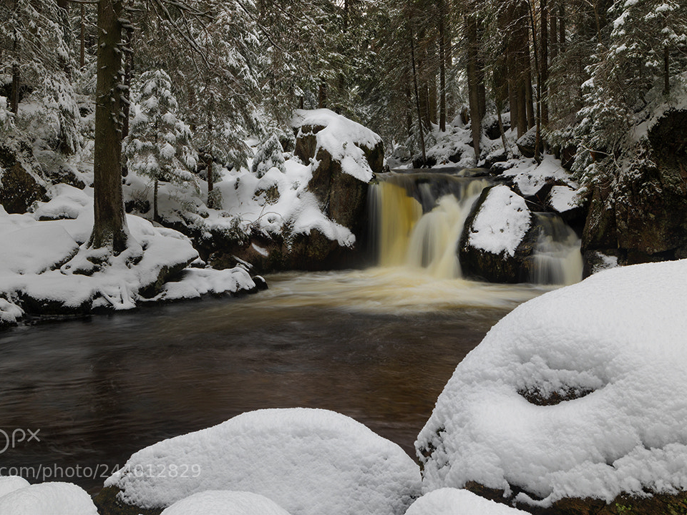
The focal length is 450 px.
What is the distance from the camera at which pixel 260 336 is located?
8216 millimetres

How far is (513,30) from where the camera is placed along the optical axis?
16763mm

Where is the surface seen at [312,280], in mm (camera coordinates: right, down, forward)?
(-933, 685, 13722)

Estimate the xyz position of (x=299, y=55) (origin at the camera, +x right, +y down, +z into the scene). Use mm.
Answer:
(-837, -3886, 8676)

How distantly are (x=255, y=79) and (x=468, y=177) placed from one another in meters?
8.10

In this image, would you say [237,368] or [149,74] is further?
[149,74]

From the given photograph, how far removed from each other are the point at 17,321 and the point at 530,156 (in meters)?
16.0

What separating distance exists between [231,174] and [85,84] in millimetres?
5381

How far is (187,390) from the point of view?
18.9 ft

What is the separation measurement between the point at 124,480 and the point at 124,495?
0.28 feet

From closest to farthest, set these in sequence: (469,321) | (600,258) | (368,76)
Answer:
(469,321) → (600,258) → (368,76)

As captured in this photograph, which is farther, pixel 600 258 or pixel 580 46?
pixel 580 46

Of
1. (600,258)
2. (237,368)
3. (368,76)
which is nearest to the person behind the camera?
(237,368)

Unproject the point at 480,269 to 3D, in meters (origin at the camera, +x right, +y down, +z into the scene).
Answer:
(3.85, 0.33, 12.46)

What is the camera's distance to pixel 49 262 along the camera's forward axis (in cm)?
926

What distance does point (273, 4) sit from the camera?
27.9 feet

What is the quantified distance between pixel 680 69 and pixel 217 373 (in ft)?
41.0

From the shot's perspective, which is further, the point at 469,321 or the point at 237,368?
the point at 469,321

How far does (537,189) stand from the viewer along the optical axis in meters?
13.4

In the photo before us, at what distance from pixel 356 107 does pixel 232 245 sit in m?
18.6

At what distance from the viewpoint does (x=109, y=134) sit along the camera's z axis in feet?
32.0

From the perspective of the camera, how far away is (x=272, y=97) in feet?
32.3

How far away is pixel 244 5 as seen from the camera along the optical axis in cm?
986
